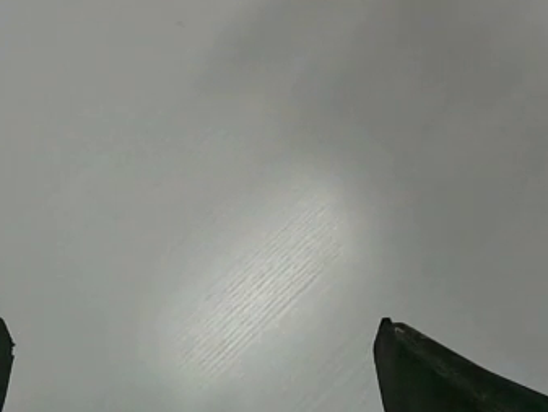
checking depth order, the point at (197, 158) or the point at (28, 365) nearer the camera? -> That's the point at (28, 365).
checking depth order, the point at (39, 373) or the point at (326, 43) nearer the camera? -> That's the point at (39, 373).
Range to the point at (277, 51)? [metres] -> The camera is 0.459 m from the point at (277, 51).
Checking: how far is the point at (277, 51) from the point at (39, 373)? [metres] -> I get 0.269 m.
